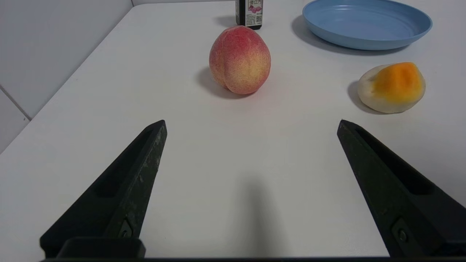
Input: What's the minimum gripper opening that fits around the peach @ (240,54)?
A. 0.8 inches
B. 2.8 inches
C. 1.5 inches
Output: B
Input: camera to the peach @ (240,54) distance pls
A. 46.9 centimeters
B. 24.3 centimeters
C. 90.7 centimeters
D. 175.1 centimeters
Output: B
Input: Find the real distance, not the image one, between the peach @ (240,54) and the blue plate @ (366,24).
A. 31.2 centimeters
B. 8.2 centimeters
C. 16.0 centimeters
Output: A
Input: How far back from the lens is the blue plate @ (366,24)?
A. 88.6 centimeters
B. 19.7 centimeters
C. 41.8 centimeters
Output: C
